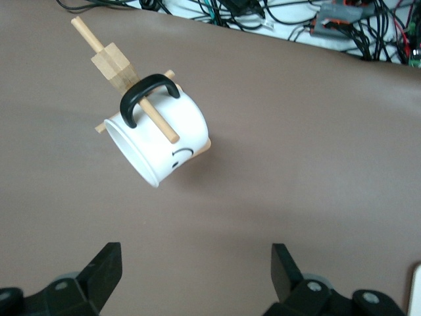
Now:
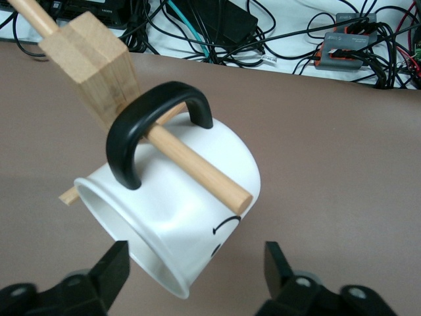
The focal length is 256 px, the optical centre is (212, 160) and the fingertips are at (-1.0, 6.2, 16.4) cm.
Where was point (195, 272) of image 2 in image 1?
[163, 173]
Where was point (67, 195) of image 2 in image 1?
[99, 127]
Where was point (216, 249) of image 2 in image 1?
[176, 164]
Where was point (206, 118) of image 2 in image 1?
[175, 92]
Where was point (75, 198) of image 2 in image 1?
[103, 129]
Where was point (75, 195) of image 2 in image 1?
[103, 127]
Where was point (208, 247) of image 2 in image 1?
[171, 161]
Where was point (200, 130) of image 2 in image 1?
[171, 99]
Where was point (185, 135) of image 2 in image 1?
[159, 102]
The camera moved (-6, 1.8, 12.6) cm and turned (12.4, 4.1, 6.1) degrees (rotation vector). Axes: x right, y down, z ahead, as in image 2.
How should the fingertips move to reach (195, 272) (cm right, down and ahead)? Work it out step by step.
In image 1: (163, 173)
Lens distortion: small
With the camera's turn undone = (163, 173) rotated by (-12.4, -4.1, -6.1) degrees = (146, 237)
Disparity in x = 146 - 195 = -49 px
Pixels from centre = 146 - 212 = -66 px
Depth = (focal length * move right - pixels from centre * move ahead) / disparity = (256 * (-6) - (-66) * 12.6) / (-49) = (-1536 - (-831.6)) / (-49) = -704.4 / (-49) = 14.4 cm
Right of the camera = (x - centre x) * depth / focal length = (195 - 212) * 14.4 / 256 = -1.0 cm
Down from the camera = (y - centre y) * depth / focal length = (272 - 160) * 14.4 / 256 = 6.3 cm
Offset = (right, down, depth) - fingertips = (-1.0, 6.3, 14.4) - (-1.0, 6.2, 16.4) = (0.0, 0.1, -2.0) cm
Would closing now pinch that exact spot? yes
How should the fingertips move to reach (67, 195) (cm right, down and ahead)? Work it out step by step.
In image 1: (99, 127)
Lens distortion: small
With the camera's turn undone = (99, 127) rotated by (-12.4, -4.1, -6.1) degrees = (76, 196)
Disparity in x = 76 - 67 = 9 px, too small to triangulate
Depth by eye ~ 18.2 cm
Right of the camera = (x - centre x) * depth / focal length = (67 - 212) * 18.2 / 256 = -10.3 cm
Down from the camera = (y - centre y) * depth / focal length = (195 - 160) * 18.2 / 256 = 2.5 cm
Offset = (right, down, depth) - fingertips = (-10.3, 2.5, 18.2) - (-1.0, 6.2, 16.4) = (-9.3, -3.7, 1.8) cm
Would closing now pinch that exact spot? no
